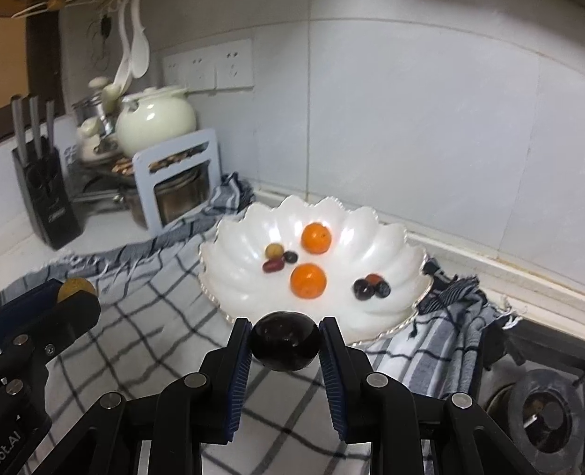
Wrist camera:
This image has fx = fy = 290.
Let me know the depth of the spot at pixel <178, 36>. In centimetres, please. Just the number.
46.1

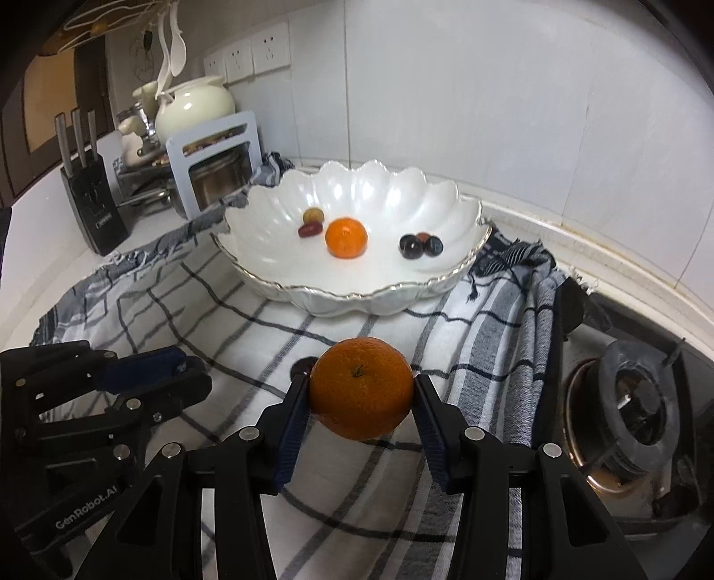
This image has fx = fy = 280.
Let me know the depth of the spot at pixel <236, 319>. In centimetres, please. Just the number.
25.1

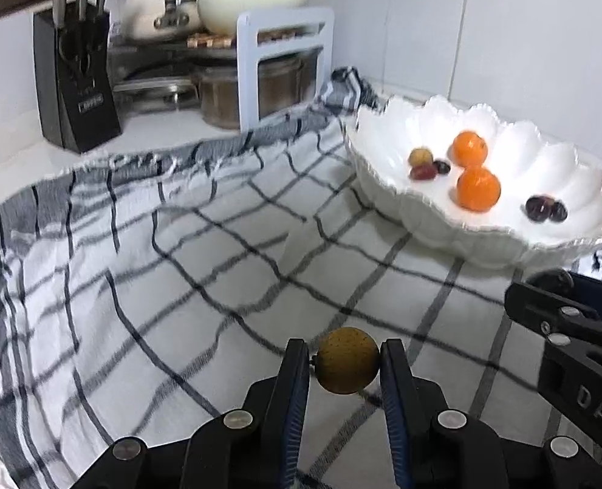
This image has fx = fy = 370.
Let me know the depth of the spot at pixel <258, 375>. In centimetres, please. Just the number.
21.4

